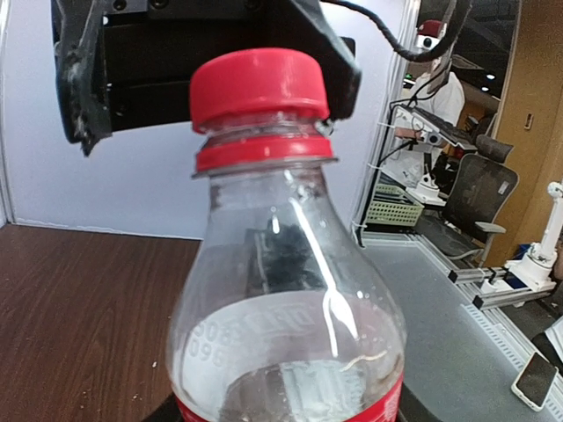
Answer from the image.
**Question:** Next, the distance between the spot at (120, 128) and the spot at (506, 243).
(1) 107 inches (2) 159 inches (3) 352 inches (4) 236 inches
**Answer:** 1

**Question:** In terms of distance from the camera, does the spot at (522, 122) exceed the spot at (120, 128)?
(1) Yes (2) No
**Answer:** 1

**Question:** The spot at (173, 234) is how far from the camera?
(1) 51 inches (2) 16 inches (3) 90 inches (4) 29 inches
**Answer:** 4

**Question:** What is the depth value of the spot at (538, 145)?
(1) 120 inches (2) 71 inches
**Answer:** 2

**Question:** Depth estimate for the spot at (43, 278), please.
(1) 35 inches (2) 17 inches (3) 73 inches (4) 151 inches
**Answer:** 2

